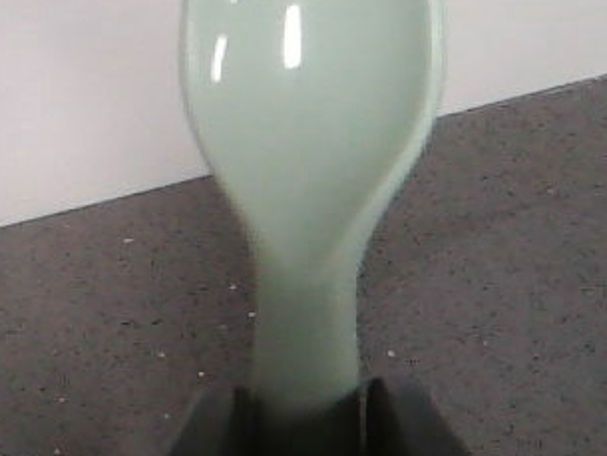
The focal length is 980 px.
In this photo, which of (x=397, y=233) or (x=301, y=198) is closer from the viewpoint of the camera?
(x=301, y=198)

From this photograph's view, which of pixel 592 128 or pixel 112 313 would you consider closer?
pixel 112 313

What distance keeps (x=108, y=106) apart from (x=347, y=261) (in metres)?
0.436

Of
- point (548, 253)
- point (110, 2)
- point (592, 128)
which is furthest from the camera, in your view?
point (592, 128)

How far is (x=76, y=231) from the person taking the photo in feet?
1.885

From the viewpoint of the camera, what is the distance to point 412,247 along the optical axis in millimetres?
547

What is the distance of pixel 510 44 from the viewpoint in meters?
0.581

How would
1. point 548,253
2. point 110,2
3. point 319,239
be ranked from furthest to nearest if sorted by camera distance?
point 548,253, point 110,2, point 319,239

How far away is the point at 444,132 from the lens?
60.1 centimetres

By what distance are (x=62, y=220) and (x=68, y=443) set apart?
0.144 metres

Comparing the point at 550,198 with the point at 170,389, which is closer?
the point at 170,389

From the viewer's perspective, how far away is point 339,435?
11.3 cm

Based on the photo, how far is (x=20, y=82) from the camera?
50.7cm

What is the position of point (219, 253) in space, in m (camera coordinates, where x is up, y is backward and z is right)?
(-0.015, -0.556, -0.046)

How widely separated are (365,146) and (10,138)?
17.32 inches

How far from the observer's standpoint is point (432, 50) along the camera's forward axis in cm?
12.9

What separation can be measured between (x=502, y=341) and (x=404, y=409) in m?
0.407

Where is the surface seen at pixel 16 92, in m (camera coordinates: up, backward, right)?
(0.070, -0.511, -0.148)

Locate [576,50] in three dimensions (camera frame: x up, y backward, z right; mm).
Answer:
(108, -598, 166)

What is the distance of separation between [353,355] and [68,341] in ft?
1.424

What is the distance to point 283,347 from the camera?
115 mm

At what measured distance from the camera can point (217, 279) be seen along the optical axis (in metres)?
0.545

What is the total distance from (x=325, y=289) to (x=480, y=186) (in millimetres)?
466
